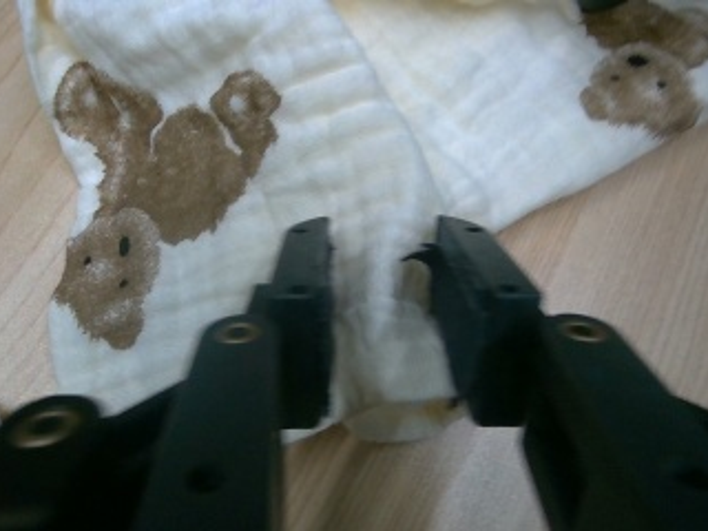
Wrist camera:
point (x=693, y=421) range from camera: 2.2 in
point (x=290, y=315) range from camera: 3.0 in
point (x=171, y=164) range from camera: 4.4 in
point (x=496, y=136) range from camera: 5.1 in
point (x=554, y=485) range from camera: 2.5 in
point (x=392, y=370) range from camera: 3.7 in
